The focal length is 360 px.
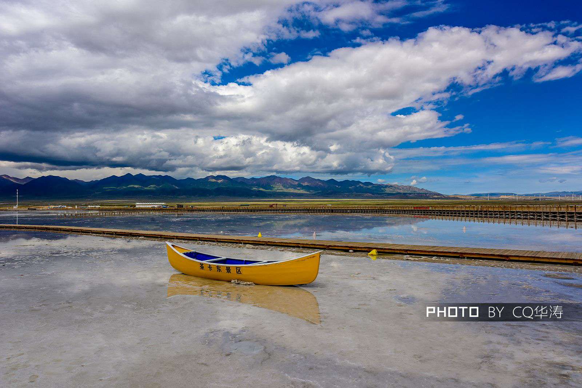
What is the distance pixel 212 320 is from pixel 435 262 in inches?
583

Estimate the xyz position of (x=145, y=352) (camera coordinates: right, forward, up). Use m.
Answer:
(-3.60, 8.84, -3.93)

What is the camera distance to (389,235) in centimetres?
3662

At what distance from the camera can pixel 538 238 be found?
33781 millimetres

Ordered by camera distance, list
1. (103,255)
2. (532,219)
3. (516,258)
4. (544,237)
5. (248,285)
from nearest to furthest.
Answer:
1. (248,285)
2. (516,258)
3. (103,255)
4. (544,237)
5. (532,219)

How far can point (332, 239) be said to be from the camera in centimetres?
3322

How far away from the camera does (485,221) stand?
60.1m

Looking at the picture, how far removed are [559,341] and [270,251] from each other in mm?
18466

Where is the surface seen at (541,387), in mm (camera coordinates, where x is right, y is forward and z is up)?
(4895, 6992, -3786)

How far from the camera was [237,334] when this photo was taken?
10070 millimetres

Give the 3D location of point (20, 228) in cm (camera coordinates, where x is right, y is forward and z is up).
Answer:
(-3645, 4828, -464)

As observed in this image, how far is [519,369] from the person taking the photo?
7.74m

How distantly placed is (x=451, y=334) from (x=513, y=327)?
214cm

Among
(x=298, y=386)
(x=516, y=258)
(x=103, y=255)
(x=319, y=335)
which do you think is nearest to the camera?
(x=298, y=386)

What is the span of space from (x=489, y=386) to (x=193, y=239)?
2827 cm

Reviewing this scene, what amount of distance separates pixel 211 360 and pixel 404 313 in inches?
253

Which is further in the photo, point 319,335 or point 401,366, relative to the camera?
point 319,335

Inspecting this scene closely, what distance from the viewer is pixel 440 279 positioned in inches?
649

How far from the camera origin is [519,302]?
12.6 metres

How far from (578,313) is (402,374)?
764cm

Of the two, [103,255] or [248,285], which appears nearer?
[248,285]

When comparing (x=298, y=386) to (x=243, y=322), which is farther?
(x=243, y=322)

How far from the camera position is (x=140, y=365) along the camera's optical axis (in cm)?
816
